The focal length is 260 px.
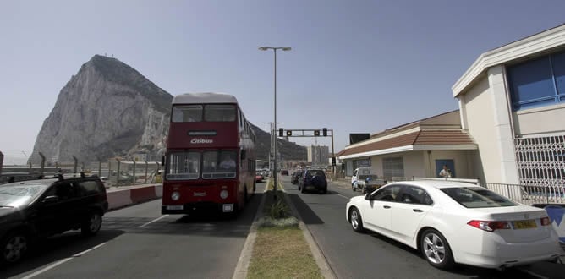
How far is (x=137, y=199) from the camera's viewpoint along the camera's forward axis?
51.3ft

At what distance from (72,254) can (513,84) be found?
1726 centimetres

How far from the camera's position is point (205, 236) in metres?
7.30

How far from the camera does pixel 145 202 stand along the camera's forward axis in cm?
1603

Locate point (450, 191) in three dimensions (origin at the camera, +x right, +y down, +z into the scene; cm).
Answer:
(323, 100, 510)

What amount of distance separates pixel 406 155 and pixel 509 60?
30.4 feet

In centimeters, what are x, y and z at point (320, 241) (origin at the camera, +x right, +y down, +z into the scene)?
(92, 250, 649)

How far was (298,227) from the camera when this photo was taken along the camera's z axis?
7.57 metres

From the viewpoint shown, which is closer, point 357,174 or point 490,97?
point 490,97

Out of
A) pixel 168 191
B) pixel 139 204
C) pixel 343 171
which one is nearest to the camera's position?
pixel 168 191

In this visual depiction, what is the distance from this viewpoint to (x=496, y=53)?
12.3 metres

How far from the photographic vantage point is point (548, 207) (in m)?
5.22

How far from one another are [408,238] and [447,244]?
0.98 m

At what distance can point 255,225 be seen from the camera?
786 cm

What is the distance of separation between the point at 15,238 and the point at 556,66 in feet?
58.6

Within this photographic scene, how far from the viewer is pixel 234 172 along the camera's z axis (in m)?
9.37

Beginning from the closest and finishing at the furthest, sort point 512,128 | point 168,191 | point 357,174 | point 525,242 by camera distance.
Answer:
point 525,242 → point 168,191 → point 512,128 → point 357,174

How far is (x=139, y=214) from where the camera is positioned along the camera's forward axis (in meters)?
11.4

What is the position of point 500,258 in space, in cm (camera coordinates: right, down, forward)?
(324, 177, 394)

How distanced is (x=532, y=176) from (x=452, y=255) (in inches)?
393

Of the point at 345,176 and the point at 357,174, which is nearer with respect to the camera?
the point at 357,174

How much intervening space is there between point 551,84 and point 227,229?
13.8 m
